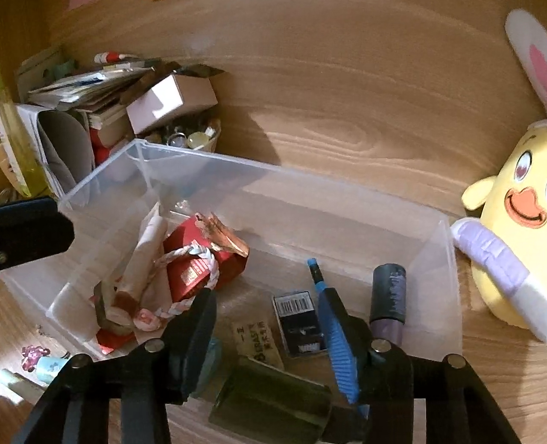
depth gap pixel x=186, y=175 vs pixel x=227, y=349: 5.0 cm
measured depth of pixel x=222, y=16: 20.9 cm
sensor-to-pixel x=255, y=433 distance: 9.8 cm
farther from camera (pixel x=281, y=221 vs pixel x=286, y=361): pixel x=281, y=221
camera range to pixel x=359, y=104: 23.4 cm
